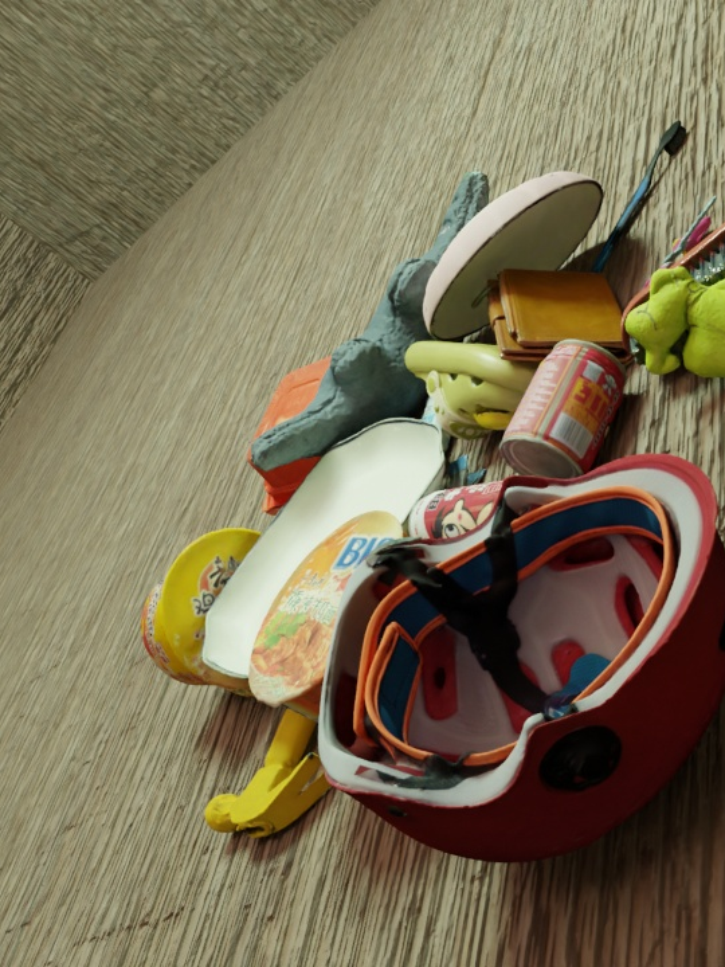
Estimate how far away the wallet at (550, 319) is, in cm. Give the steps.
Opposite edges: (487, 314), (623, 314)
Actual size across the line of sight ≈ 10.8 cm
Size in the image = 623 - 487 = 136 px
Focal length ≈ 1230 px
Distance from the camera = focal length × actual size / size in the image = 1230 × 10.8 / 136 = 97.7 cm
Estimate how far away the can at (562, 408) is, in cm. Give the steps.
Opposite edges: (595, 344), (535, 476)
Actual size across the line of sight ≈ 10.5 cm
Size in the image = √((595 - 535)² + (476 - 344)²) = 145 px
Distance from the camera = focal length × actual size / size in the image = 1230 × 10.5 / 145 = 89.1 cm
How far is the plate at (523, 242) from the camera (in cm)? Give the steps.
Opposite edges: (422, 315), (599, 182)
Actual size across the line of sight ≈ 19.0 cm
Size in the image = √((599 - 422)² + (315 - 182)²) = 221 px
Distance from the camera = focal length × actual size / size in the image = 1230 × 19.0 / 221 = 105.7 cm
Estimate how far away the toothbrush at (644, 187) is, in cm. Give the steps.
Opposite edges: (682, 124), (591, 270)
Actual size across the line of sight ≈ 15.3 cm
Size in the image = √((682 - 591)² + (270 - 124)²) = 172 px
Distance from the camera = focal length × actual size / size in the image = 1230 × 15.3 / 172 = 109.4 cm
